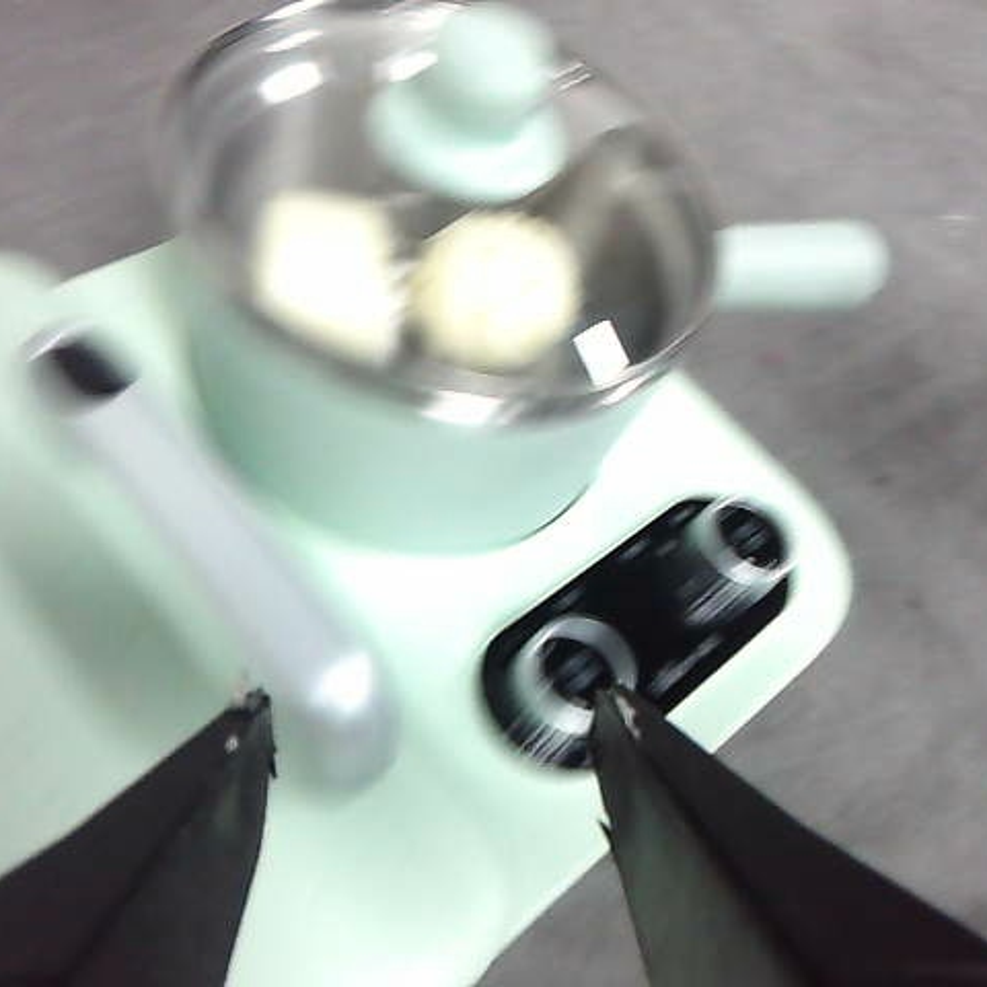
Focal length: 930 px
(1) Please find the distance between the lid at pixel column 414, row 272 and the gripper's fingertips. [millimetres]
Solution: 206 mm.
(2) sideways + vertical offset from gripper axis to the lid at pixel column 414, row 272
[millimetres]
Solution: Left by 8 mm; up by 32 mm.
